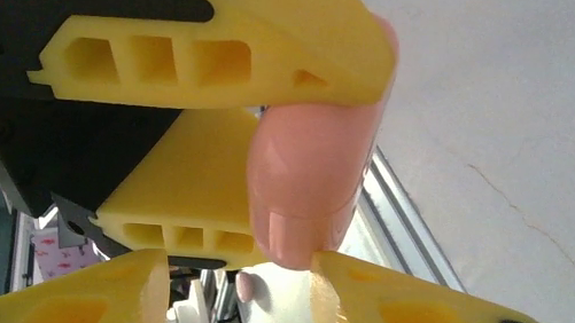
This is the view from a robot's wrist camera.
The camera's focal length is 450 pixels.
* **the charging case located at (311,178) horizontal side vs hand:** Right.
